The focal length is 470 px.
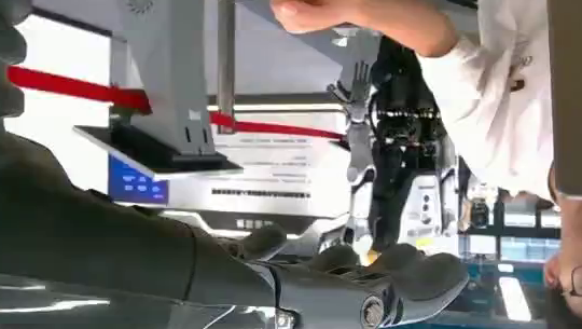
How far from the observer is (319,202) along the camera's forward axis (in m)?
7.424

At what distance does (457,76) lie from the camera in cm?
80.1

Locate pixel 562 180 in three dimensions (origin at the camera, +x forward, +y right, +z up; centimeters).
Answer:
(24.3, 14.9, -0.9)

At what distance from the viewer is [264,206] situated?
774.8 cm

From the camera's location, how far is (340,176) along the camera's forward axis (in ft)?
23.955

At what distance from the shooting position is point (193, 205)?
8.194 metres

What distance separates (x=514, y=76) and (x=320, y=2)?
47.7 cm

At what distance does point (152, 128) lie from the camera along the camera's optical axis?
142.7 centimetres

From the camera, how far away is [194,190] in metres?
8.200

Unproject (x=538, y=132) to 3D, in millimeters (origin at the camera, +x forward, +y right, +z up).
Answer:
(794, 443, 57)

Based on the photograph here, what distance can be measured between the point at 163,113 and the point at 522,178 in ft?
3.303

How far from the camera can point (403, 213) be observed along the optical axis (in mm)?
2024

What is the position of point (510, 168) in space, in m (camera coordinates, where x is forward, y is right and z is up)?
(0.858, 0.420, -0.009)

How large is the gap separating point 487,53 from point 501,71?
4.3 cm

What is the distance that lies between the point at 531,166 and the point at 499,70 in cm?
18.7

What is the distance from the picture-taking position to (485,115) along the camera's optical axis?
832 millimetres
